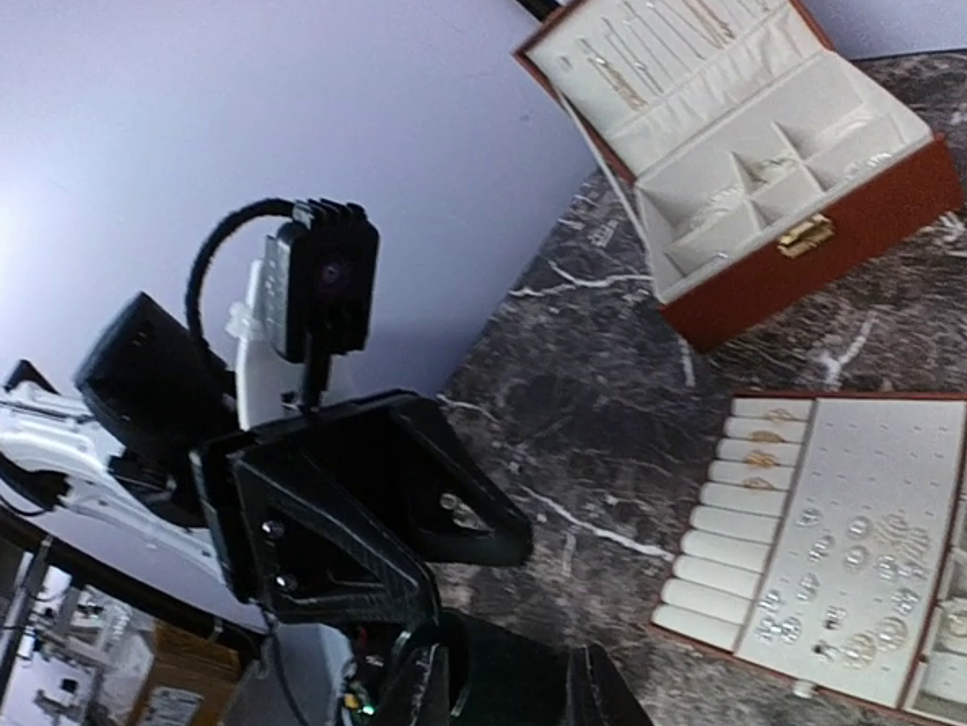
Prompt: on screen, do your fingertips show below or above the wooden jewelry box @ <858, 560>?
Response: below

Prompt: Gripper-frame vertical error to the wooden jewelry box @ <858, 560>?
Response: 7.8 centimeters down

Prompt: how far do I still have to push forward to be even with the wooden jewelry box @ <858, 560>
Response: 9.8 centimeters

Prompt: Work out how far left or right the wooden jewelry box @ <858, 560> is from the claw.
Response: 16.3 centimeters right

